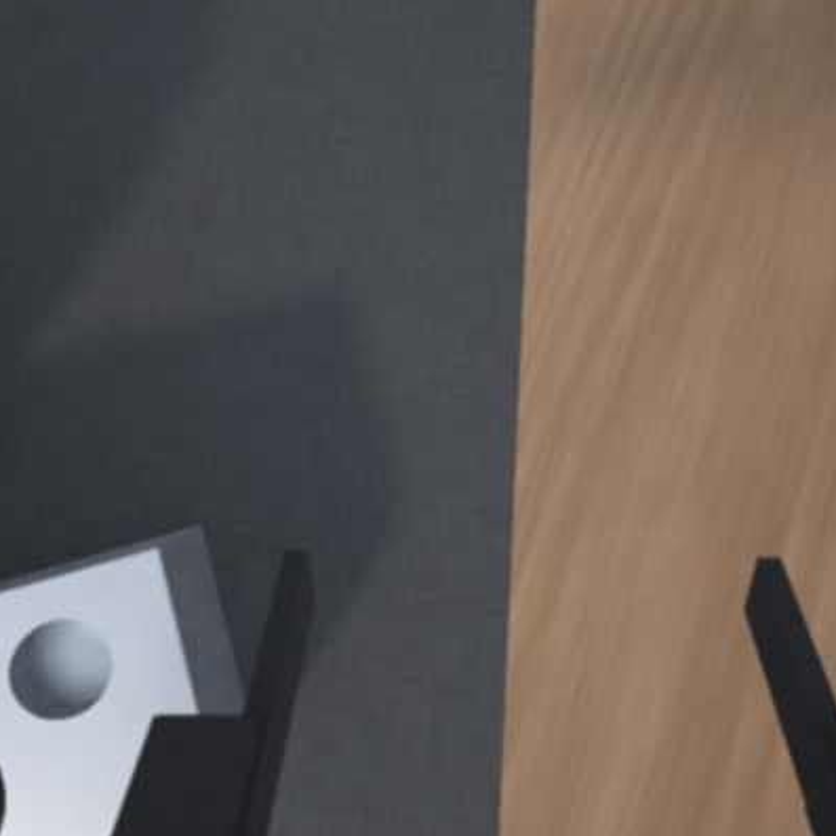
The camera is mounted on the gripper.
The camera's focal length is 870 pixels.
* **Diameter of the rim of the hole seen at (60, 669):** 2 cm
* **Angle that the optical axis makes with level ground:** 83 degrees
